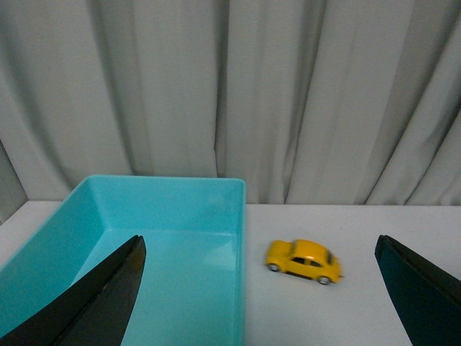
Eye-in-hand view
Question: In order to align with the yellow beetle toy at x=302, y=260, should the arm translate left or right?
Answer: right

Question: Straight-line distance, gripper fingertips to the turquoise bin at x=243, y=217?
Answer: 26.3 centimeters

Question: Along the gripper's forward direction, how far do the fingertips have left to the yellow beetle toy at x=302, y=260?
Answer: 21.5 centimeters

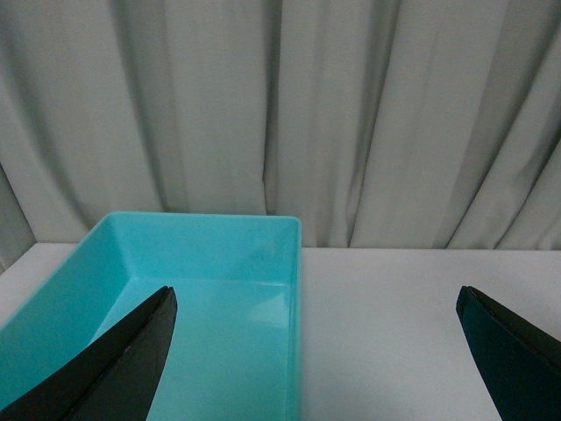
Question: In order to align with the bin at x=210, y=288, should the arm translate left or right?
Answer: left

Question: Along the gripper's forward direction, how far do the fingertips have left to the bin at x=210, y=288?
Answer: 28.0 centimeters

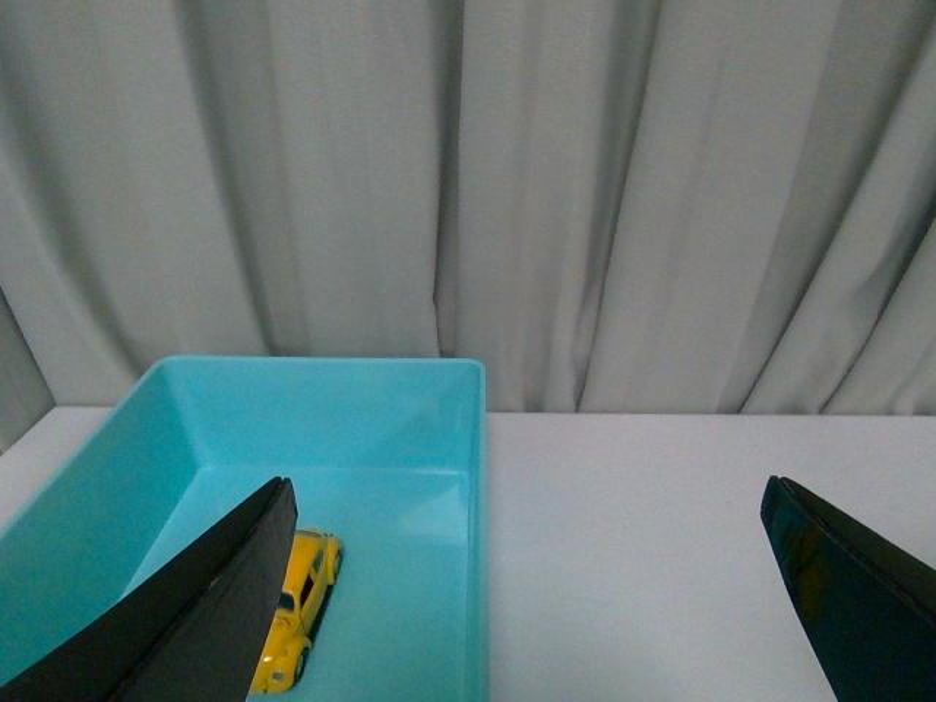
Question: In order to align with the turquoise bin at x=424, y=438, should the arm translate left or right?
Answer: left

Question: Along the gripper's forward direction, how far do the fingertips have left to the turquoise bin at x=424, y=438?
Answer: 29.2 centimeters

